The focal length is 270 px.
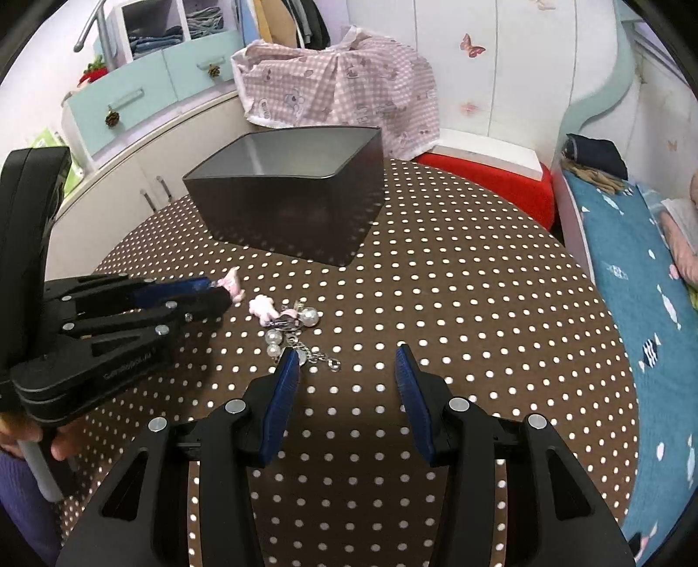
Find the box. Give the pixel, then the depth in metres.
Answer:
(288, 210), 0.162 metres

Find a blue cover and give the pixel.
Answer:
(646,314)

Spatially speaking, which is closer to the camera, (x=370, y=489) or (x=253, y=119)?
(x=370, y=489)

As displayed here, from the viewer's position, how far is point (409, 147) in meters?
1.006

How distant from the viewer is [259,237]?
199 millimetres

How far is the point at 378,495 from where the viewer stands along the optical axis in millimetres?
96

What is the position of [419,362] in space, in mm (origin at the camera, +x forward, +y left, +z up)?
(136, -40, -38)

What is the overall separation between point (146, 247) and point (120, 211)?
0.574 m

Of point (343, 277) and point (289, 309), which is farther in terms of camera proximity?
point (343, 277)

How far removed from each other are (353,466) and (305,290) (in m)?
0.112

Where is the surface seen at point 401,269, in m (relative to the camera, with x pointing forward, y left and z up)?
(0.178, -0.039, 0.014)

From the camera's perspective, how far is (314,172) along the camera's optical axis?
0.140 m

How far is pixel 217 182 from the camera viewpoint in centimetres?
16.6

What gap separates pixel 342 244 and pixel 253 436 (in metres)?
0.131

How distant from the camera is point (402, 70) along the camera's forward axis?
2.593ft

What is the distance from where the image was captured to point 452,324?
0.483 ft

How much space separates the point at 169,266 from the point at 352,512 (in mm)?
246

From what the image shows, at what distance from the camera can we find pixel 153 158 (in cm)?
61.0

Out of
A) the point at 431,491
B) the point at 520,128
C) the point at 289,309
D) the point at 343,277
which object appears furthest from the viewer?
the point at 520,128
